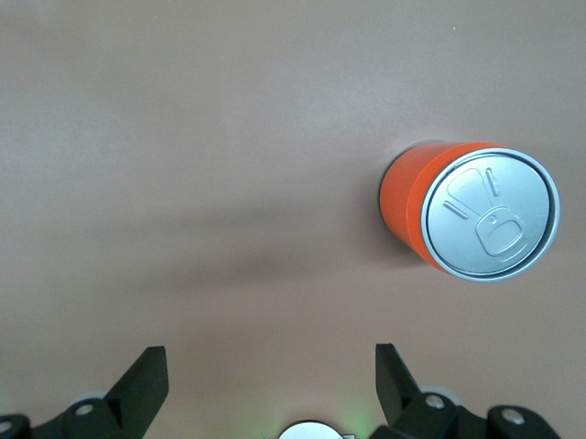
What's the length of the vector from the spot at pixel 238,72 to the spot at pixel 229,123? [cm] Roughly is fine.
9
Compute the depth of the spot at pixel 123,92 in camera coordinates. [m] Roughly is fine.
0.60
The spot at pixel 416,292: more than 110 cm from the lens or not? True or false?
false
